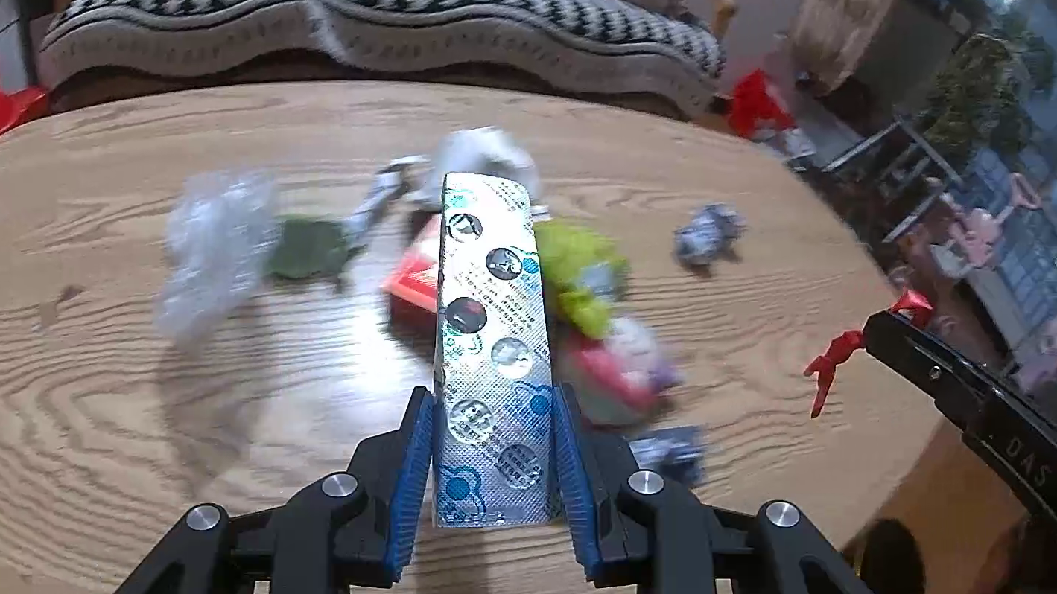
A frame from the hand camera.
Give me the width of the silver pill blister pack at pixel (x=492, y=324), please. Tell me briefly.
=> Best guess: 32 millimetres.
Need the farther of the silver pill blister pack at pixel (x=492, y=324) and the pink wrapper at pixel (x=624, y=368) from the camera. Answer in a sentence.
=> The pink wrapper lies farther out.
